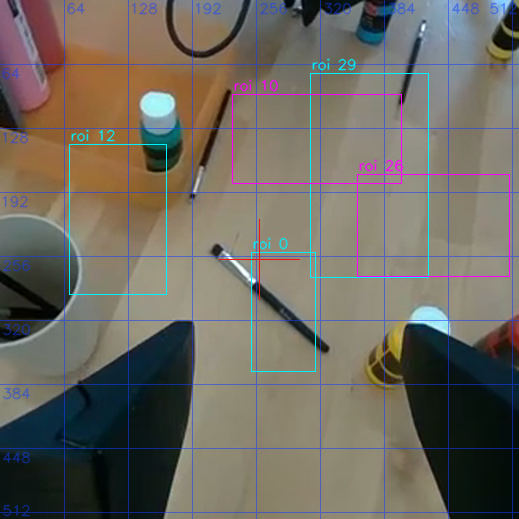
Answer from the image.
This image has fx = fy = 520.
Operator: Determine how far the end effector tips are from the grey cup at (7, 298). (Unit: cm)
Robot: Roughly 29.9 cm
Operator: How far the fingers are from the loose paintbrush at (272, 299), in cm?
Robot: Roughly 32.7 cm
